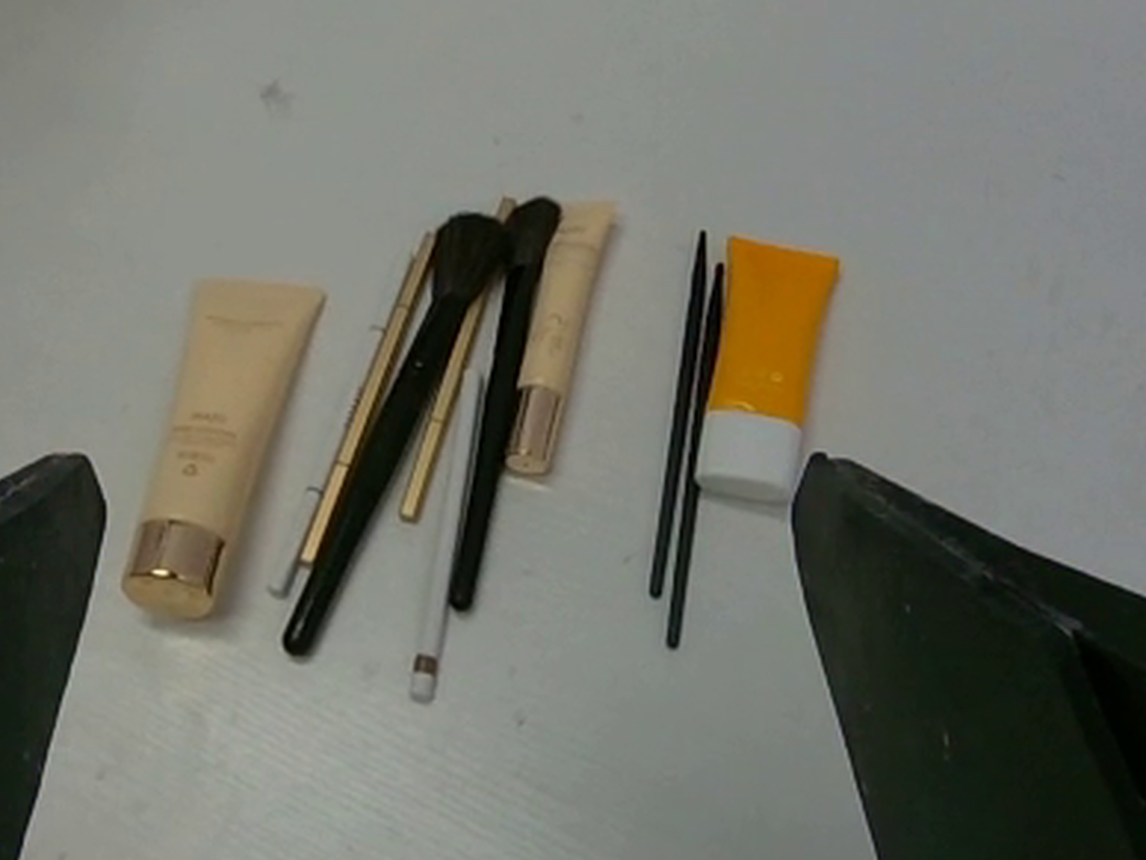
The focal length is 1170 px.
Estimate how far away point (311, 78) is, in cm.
54.7
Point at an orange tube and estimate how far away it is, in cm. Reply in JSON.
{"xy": [775, 353], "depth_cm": 43.7}
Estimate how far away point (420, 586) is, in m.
0.409
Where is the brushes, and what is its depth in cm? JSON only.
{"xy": [385, 441], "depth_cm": 43.1}
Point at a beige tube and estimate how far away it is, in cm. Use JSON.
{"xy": [222, 427], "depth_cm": 41.7}
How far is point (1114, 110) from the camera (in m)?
0.517
